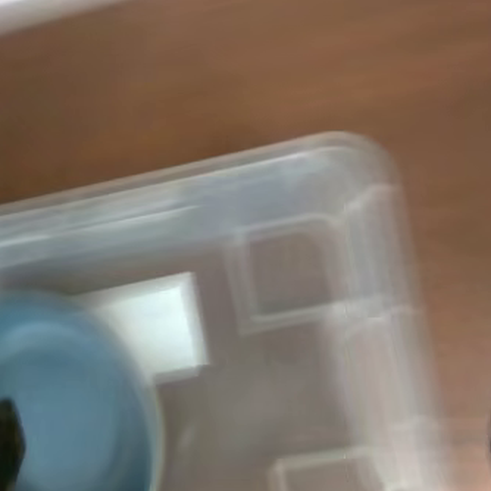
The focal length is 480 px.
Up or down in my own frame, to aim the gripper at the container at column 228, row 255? down
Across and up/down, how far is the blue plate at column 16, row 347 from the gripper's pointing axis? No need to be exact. 18 cm to the left, 15 cm down
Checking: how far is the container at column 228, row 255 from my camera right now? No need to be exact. 37 cm
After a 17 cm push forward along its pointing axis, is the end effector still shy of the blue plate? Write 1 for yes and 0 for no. 1
